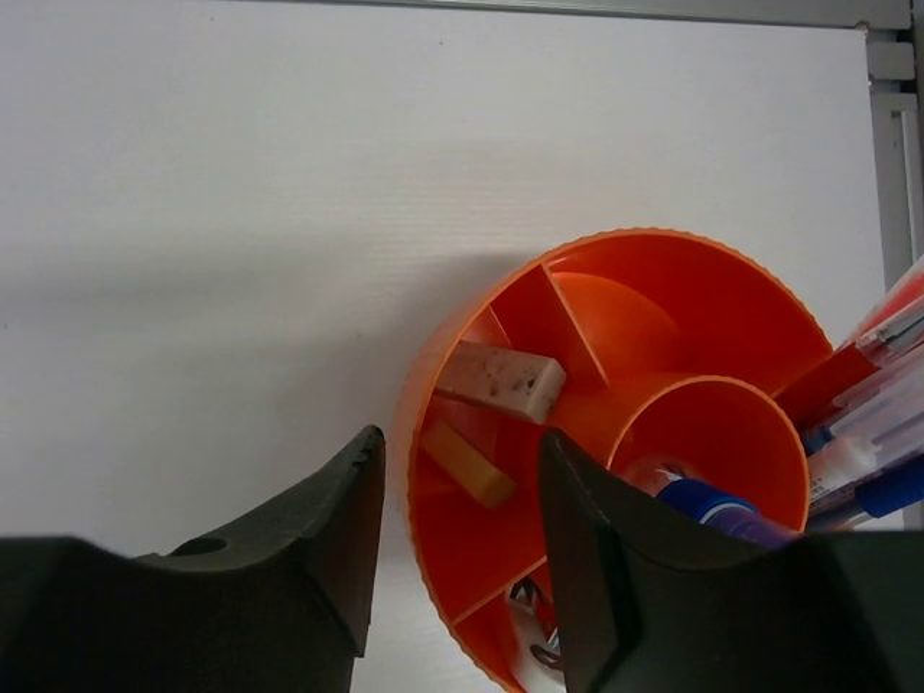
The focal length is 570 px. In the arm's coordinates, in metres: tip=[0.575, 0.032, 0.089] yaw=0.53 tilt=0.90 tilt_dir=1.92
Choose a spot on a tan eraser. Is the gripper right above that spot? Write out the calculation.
Tan eraser: at (517, 383)
Going straight down, the gripper lands at: (431, 423)
Offset right in the image ≈ 0.023 m
Offset up in the image ≈ 0.014 m
Image right, in the arm's axes = (cos(yaw), sin(yaw)) = (cos(0.53), sin(0.53)) = (0.863, 0.506)
Image up, in the arm's axes = (-sin(yaw), cos(yaw)) = (-0.506, 0.863)
Move = offset right · image right + offset up · image up = 0.023 · (0.863, 0.506) + 0.014 · (-0.506, 0.863) = (0.013, 0.024) m
New position = tip + move = (0.575, 0.032) + (0.013, 0.024) = (0.588, 0.056) m
Distance to move = √(0.013² + 0.024²) = 0.027 m
Lined up (within 0.02 m)? 0.027 ≥ 0.02, so no
